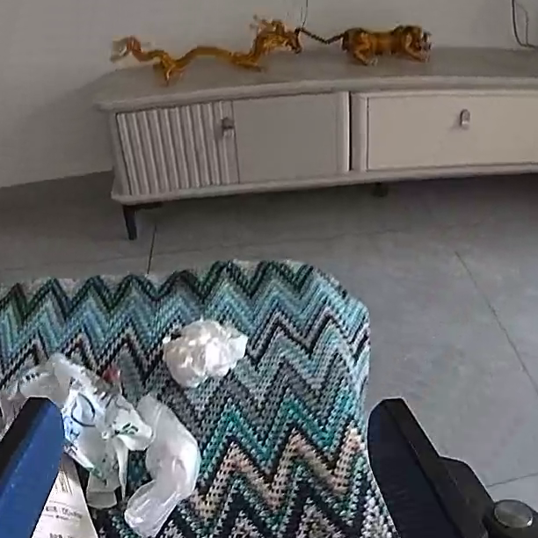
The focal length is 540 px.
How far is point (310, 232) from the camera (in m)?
1.44
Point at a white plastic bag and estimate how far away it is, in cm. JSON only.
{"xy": [207, 347], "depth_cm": 39.6}
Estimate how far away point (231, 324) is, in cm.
46.1
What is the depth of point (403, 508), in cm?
9.5
